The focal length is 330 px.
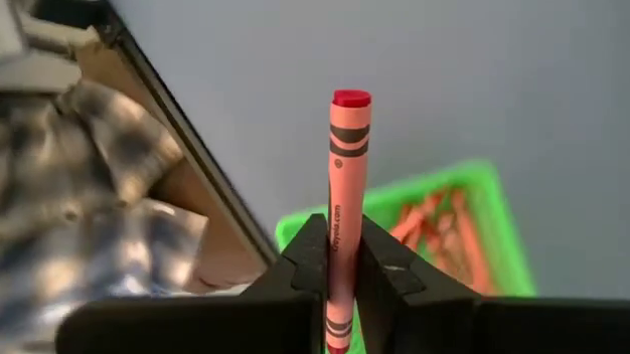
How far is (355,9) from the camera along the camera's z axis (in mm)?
201

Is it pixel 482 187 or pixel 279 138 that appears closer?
pixel 482 187

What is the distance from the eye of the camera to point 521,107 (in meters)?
0.180

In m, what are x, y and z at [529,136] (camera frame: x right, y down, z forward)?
(0.119, -0.023, 0.181)

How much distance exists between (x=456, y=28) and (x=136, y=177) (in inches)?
10.60

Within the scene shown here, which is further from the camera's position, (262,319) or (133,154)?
(133,154)

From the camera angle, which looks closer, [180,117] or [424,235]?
[424,235]

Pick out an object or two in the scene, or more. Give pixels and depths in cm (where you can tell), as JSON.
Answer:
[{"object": "green mesh plastic basket", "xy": [433, 221]}, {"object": "thin red wax crayon", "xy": [341, 216], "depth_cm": 7.6}]

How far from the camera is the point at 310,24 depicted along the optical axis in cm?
21.3

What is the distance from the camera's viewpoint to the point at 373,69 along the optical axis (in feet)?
0.671

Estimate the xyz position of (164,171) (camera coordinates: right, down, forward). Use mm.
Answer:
(-133, -5, 286)

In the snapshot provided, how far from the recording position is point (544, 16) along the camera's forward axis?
0.552 ft

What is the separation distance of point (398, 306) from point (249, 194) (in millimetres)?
208

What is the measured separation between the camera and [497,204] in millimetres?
191

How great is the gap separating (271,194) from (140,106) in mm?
141

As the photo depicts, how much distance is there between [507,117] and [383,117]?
0.227 feet

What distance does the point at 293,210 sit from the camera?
246mm

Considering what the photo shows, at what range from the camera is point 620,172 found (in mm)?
170
